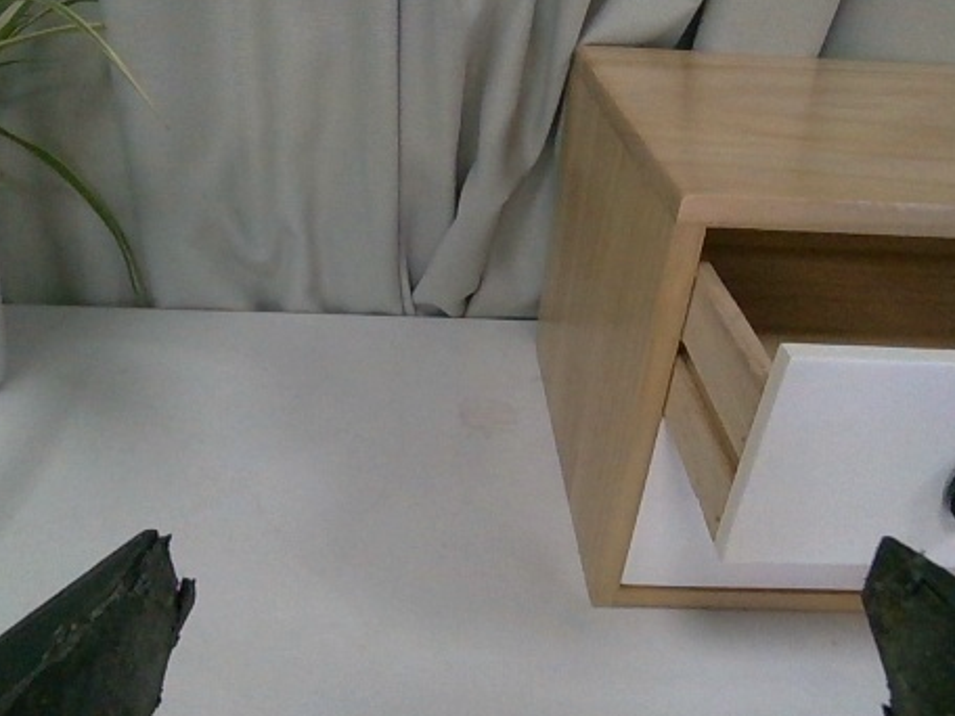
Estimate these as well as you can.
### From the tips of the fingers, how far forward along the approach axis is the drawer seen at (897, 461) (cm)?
Estimated 12.6 centimeters.

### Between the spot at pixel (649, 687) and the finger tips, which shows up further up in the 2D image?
The finger tips are further up in the 2D image.

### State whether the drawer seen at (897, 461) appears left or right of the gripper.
Right, no doubt.

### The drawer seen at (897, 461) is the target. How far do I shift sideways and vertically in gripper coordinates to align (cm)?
You'd move 12.7 centimeters to the right and 6.7 centimeters down.

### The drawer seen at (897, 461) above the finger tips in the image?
Yes.

